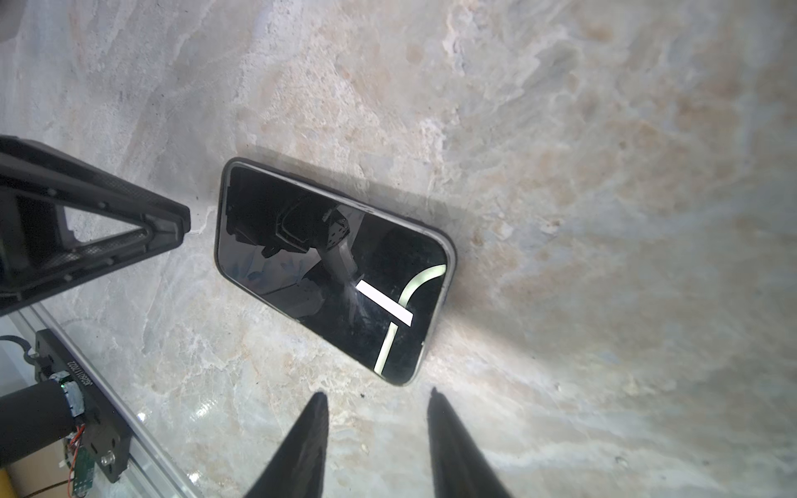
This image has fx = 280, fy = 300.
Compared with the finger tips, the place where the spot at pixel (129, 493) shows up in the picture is lower.
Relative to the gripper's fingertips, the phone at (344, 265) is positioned 2 cm left, 2 cm up and 6 cm forward.
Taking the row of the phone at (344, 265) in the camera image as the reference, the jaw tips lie below it.
